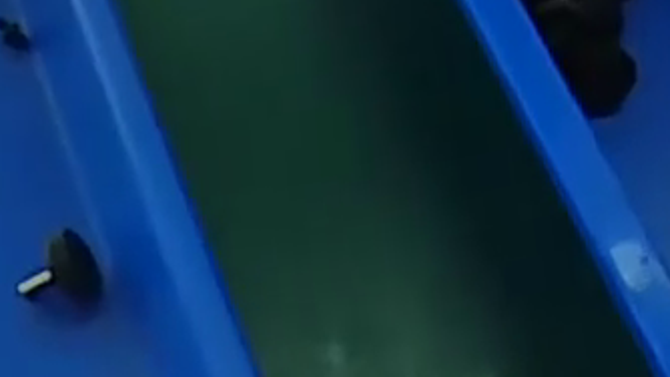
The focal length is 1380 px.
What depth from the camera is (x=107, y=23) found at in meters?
0.33

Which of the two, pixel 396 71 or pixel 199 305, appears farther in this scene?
pixel 396 71

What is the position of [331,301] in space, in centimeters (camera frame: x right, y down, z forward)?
(-0.1, 3.2, 39.3)

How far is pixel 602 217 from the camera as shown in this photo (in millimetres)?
294

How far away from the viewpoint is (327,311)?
1.287 feet

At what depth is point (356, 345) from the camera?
38.7 centimetres

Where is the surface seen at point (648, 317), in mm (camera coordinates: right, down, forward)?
(63, 26, 284)

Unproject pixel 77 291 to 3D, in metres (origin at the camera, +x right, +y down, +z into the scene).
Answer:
(-0.058, 0.023, 0.309)

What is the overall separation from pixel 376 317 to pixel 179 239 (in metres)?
0.10

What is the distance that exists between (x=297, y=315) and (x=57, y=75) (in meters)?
0.10

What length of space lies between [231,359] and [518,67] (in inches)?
3.64

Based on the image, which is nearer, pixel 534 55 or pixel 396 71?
pixel 534 55

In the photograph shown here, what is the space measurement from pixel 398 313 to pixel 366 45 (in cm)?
8.7

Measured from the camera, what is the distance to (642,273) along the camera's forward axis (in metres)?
0.29

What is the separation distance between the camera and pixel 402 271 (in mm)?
389

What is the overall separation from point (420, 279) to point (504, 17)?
0.309 feet

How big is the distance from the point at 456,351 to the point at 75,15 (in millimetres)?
135

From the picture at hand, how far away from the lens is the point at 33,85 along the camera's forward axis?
1.142 feet

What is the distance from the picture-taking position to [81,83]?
33.5 centimetres

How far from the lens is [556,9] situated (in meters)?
0.36
